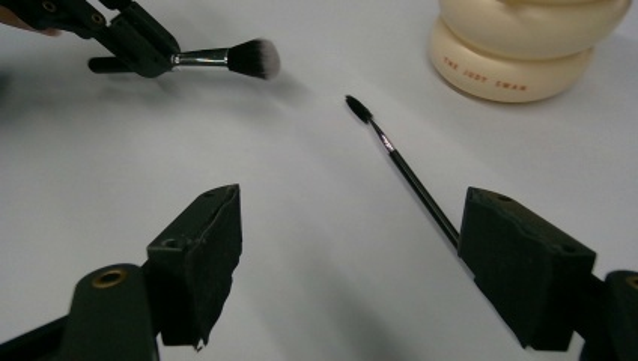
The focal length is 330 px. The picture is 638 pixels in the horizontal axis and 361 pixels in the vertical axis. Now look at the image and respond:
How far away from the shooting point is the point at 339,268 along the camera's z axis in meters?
0.160

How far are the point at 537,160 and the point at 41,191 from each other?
0.302 meters

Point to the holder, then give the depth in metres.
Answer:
[525, 51], 0.179 metres

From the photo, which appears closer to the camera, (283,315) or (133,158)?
(283,315)

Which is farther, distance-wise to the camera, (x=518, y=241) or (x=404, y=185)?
(x=404, y=185)

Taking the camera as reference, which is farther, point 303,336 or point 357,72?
point 357,72

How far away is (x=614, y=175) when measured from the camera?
0.589ft

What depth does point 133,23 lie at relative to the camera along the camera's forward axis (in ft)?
0.694

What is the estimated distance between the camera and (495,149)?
0.195 metres

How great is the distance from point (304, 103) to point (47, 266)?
17.8 centimetres

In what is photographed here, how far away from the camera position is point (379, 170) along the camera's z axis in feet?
0.631

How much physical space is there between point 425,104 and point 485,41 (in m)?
0.051

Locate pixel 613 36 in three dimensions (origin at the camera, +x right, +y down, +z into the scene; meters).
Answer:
(0.228, -0.111, 0.252)

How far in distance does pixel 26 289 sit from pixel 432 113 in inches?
9.89

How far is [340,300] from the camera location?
0.151 metres

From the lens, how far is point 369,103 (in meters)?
0.226

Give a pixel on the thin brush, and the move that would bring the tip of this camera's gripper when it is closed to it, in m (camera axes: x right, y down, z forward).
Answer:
(390,151), offset (0.034, -0.024, 0.084)

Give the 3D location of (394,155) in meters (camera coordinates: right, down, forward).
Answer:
(0.045, -0.015, 0.193)

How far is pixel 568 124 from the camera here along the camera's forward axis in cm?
20.3
